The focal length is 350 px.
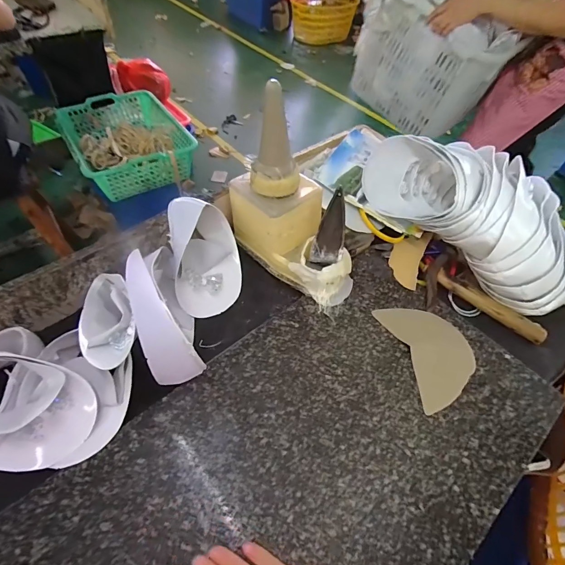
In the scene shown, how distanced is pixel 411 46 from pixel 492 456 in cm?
107.4

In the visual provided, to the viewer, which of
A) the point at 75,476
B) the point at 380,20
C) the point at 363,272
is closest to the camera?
the point at 75,476

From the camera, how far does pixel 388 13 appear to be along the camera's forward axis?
3.374 ft

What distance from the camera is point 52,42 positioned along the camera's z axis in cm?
99.5

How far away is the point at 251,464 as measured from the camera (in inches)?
15.50

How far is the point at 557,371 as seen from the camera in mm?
509

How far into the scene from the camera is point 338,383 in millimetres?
455

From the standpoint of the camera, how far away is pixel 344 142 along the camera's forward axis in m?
0.634

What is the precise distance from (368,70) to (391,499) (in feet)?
4.004

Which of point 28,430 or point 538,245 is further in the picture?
point 538,245

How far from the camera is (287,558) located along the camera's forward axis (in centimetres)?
34.3

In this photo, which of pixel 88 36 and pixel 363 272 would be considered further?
pixel 88 36

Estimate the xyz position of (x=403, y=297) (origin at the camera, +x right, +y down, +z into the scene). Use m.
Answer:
(0.191, 0.024, 0.546)

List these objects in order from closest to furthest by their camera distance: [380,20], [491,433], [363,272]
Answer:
[491,433] → [363,272] → [380,20]

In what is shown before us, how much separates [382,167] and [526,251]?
24.1 cm

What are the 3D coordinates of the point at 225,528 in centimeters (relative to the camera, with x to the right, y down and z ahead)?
(-5.9, 25.5, 35.5)

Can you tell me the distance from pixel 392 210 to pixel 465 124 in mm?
834

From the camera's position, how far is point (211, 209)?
1.734 feet

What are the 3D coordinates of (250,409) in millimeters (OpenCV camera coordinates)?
(-40, 158, 430)

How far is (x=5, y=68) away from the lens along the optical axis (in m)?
1.873

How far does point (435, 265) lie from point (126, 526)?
535 mm

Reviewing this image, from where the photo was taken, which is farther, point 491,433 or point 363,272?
point 363,272

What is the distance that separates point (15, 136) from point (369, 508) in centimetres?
113.7
